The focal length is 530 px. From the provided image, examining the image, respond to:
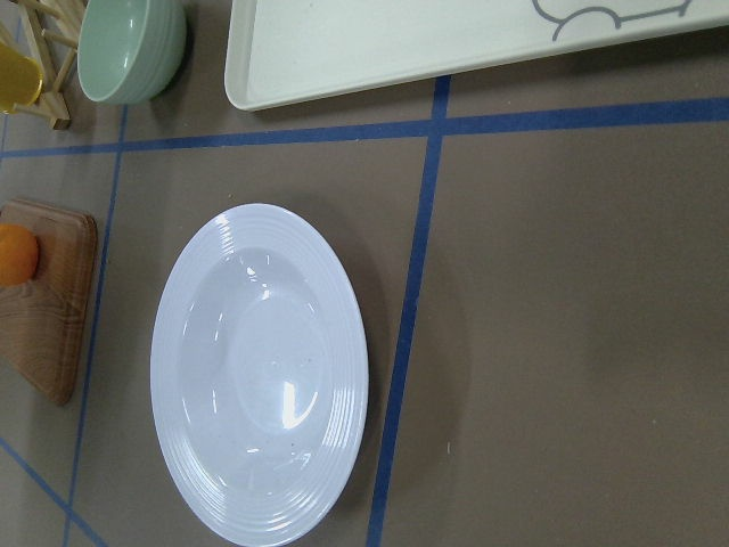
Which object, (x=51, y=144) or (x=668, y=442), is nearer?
(x=668, y=442)

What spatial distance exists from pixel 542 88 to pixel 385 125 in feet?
0.331

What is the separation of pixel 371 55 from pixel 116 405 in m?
0.417

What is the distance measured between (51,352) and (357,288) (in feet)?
1.469

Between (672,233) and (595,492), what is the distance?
0.396 ft

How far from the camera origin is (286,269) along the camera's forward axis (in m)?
0.349

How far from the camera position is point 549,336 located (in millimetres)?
256

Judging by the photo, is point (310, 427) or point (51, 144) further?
point (51, 144)

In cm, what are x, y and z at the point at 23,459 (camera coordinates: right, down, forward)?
(-43.8, 24.1, 67.0)

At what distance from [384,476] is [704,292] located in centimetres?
19.6

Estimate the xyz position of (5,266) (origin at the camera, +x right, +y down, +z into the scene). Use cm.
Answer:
(-42.5, -0.7, 61.9)

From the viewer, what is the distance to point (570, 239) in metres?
0.253

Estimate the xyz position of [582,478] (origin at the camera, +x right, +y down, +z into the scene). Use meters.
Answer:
(0.100, 0.095, 0.241)

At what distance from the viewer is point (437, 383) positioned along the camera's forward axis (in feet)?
0.962

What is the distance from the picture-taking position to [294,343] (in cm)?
36.0

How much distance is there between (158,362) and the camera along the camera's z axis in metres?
0.413

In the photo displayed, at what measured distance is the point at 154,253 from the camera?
1.644 feet

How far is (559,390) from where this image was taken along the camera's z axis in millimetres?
251

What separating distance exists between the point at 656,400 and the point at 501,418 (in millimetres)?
73

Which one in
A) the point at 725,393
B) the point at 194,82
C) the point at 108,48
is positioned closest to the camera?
the point at 725,393

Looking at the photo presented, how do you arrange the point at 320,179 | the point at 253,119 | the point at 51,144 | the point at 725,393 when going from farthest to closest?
the point at 51,144 → the point at 253,119 → the point at 320,179 → the point at 725,393

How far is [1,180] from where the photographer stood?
0.807 m

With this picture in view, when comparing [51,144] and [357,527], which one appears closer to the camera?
[357,527]
